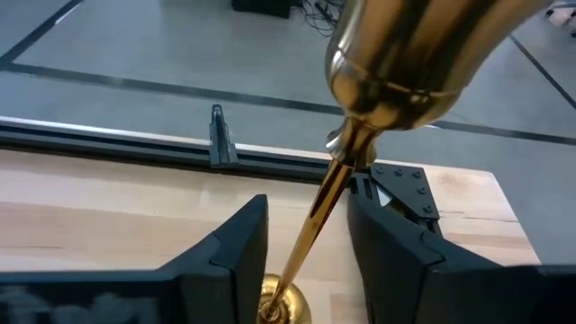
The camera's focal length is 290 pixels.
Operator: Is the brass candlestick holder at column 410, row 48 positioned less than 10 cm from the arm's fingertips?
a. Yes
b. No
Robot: a
